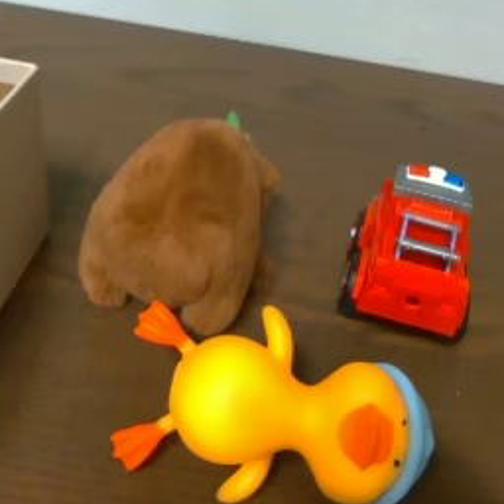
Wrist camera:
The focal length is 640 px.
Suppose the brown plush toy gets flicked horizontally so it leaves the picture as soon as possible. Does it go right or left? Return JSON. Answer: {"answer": "left"}
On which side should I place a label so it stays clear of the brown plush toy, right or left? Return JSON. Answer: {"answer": "right"}
